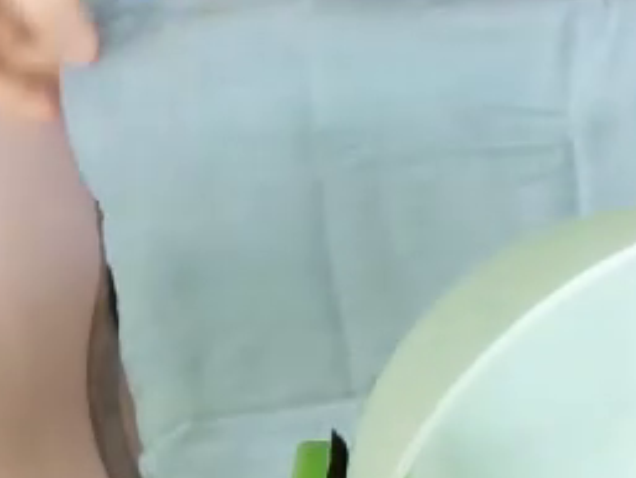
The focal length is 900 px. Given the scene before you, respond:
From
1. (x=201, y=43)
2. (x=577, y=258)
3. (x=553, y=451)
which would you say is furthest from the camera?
(x=201, y=43)

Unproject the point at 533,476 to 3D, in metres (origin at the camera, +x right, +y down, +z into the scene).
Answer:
(0.040, 0.045, 0.163)

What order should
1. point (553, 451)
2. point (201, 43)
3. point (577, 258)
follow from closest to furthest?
point (577, 258)
point (553, 451)
point (201, 43)

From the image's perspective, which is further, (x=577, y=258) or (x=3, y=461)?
(x=3, y=461)

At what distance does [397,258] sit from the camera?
1.223ft

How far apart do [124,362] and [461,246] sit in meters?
0.148

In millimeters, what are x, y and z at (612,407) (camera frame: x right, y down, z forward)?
(55, 32, 160)

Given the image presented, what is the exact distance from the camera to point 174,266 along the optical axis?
1.192ft

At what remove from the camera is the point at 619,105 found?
1.239 feet

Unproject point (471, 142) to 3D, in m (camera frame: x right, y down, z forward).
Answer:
(0.064, -0.041, 0.374)

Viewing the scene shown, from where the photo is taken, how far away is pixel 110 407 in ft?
1.205

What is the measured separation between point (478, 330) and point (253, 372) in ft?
0.849

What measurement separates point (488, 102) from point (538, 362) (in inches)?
9.26

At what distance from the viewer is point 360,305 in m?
0.372

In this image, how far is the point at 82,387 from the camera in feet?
1.236

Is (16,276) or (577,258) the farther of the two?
(16,276)

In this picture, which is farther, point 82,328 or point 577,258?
point 82,328

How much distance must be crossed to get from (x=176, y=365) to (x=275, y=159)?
9.4 cm

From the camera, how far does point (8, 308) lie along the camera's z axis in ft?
1.215

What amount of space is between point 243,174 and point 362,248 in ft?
0.189

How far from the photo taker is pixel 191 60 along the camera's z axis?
347 mm

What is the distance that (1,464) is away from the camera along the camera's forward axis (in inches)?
14.82

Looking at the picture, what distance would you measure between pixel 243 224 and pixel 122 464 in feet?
0.370
